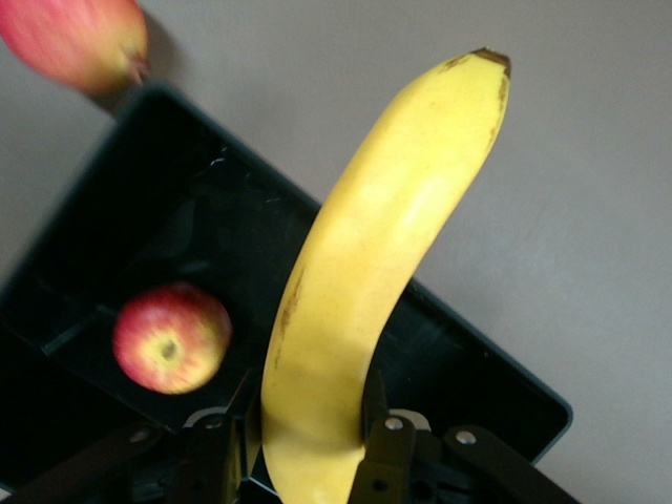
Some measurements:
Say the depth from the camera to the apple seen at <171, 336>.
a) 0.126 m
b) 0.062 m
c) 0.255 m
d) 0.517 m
c
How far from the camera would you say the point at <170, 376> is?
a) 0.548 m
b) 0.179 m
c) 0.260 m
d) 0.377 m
c
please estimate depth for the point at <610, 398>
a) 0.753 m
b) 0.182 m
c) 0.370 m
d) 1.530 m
c
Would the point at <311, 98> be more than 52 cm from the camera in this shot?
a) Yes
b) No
b
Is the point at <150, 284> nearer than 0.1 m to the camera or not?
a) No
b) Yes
a
